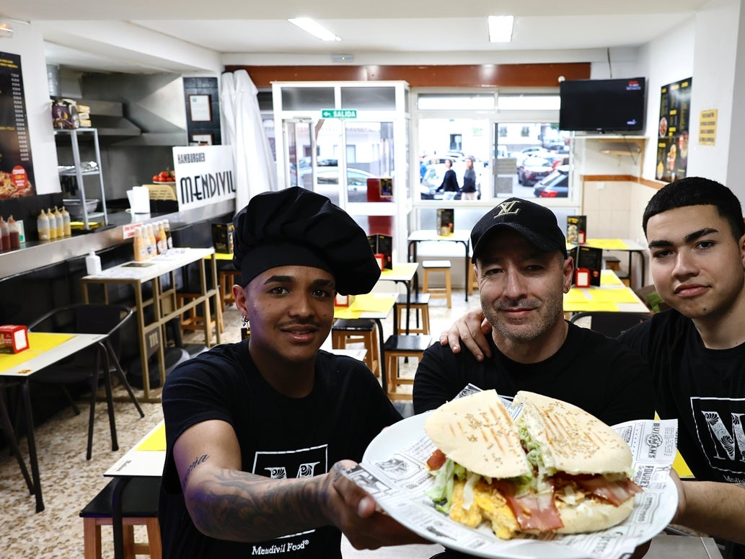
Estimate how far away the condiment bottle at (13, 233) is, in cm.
462.1
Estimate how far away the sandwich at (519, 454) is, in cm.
110.4
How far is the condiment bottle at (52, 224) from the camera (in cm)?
511.3
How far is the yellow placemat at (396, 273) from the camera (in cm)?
603.5
